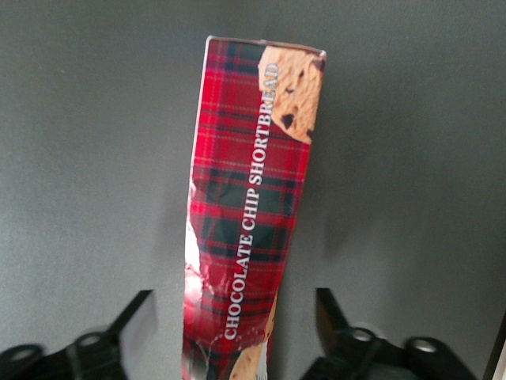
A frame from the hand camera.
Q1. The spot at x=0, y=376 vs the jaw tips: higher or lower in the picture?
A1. lower

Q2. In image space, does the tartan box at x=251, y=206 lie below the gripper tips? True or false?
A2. false

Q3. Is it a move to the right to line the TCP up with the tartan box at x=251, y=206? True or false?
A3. true

